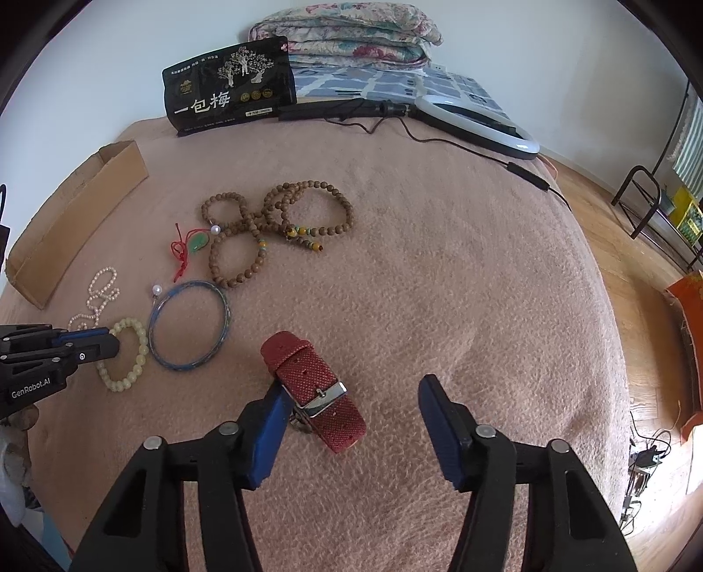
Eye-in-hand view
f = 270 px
<question>Is it the case that the surface at (364, 470) lies farther from the camera than the surface at (578, 270)?</question>
<answer>nope</answer>
<question>Please estimate how far the surface at (263, 258) lies from the surface at (282, 152).</question>
<answer>about 18.3cm</answer>
<question>How far is the surface at (282, 152) from where the picture was taken?</question>
<answer>about 28.5cm</answer>
